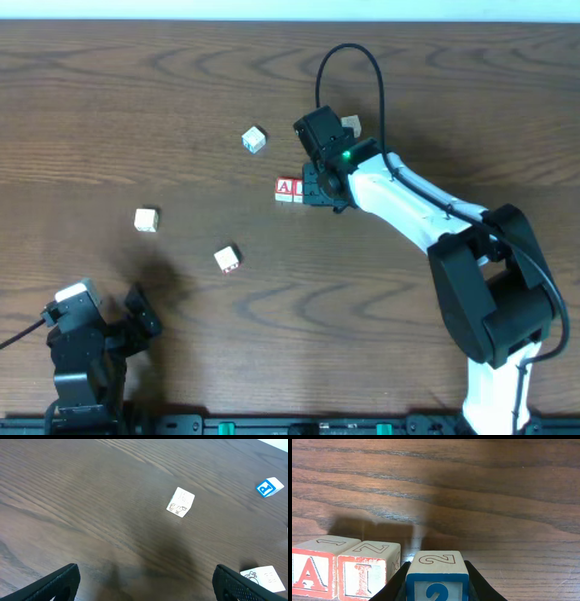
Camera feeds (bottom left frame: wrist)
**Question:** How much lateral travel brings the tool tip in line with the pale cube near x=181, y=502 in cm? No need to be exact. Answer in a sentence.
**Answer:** Seen from the wrist camera, the pale cube near x=181, y=502 is offset from the fingertips by 5cm right.

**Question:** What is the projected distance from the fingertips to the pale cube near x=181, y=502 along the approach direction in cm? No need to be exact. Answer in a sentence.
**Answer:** In the pointing direction, the distance still to close between the jaws and the pale cube near x=181, y=502 is 14cm.

